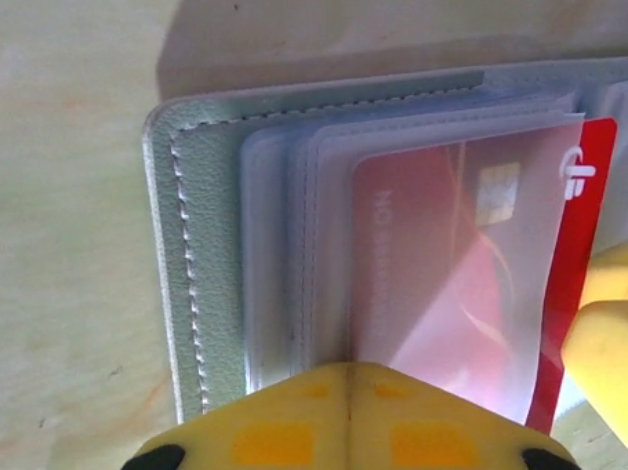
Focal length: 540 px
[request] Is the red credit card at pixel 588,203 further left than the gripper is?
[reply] No.
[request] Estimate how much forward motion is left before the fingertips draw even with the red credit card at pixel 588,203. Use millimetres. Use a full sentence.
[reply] The approach-axis offset between the TCP and the red credit card at pixel 588,203 is 27 millimetres.
